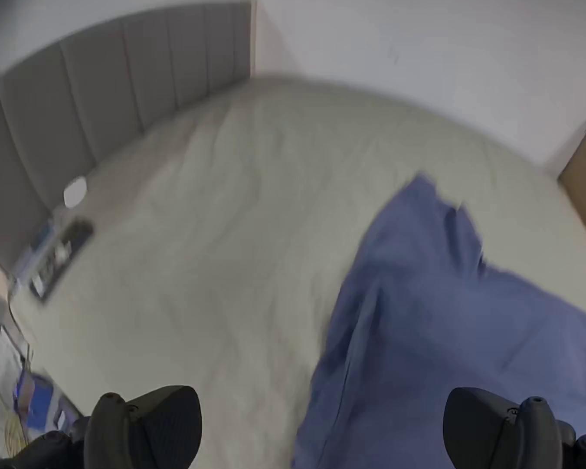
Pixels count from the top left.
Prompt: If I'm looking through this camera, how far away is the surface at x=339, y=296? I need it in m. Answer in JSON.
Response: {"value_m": 0.260}

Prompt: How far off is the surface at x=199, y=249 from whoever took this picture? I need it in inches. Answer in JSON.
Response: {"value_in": 12.0}

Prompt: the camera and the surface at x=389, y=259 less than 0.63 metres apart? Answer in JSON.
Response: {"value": true}

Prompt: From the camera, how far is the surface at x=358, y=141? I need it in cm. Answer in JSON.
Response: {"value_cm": 51.3}

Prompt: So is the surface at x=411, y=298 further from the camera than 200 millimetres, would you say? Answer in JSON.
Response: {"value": true}

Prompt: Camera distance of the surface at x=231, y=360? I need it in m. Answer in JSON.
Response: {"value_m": 0.215}

